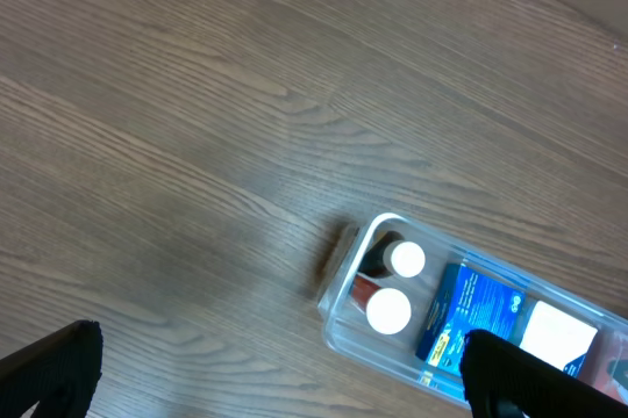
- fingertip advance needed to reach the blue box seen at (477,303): 24.6 cm
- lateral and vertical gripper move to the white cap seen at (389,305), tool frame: Right 8.1 cm / down 11.7 cm
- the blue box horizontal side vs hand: Right
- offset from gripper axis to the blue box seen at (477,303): Right 21.0 cm / down 19.4 cm
